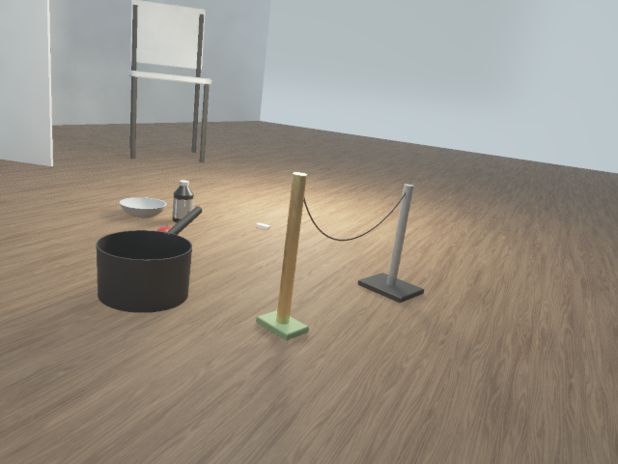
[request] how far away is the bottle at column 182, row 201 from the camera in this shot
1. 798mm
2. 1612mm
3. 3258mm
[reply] 2. 1612mm
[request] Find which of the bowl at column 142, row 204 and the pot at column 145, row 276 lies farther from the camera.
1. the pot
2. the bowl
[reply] 2. the bowl
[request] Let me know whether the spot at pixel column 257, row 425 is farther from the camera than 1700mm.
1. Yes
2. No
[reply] 2. No
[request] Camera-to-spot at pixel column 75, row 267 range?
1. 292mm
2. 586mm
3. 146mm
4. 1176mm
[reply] 4. 1176mm
